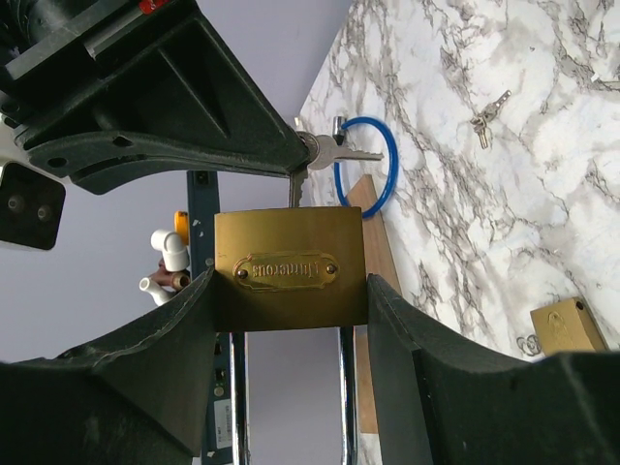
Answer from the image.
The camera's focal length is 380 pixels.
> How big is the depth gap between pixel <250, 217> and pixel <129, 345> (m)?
0.061
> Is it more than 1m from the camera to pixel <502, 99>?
no
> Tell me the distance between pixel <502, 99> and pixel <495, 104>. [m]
0.010
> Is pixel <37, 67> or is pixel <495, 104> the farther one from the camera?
pixel <495, 104>
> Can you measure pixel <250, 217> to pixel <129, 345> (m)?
0.070
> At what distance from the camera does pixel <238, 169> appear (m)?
0.174
